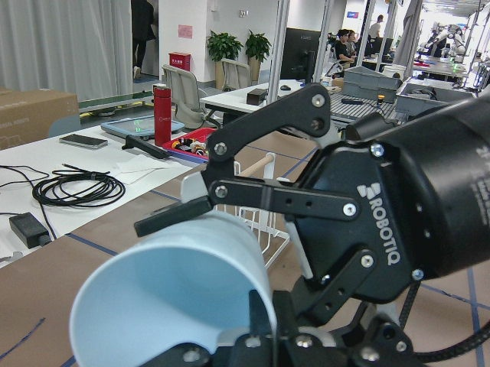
Prompt: what's the side-to-side gap from the fingers to the white cup seen at <174, 290>
A) left: 52mm
B) right: 52mm
Response: A

Prompt: Tell me the distance from the camera to the white cup seen at <174, 290>.
A) 1028mm
B) 335mm
C) 587mm
D) 192mm
Response: D

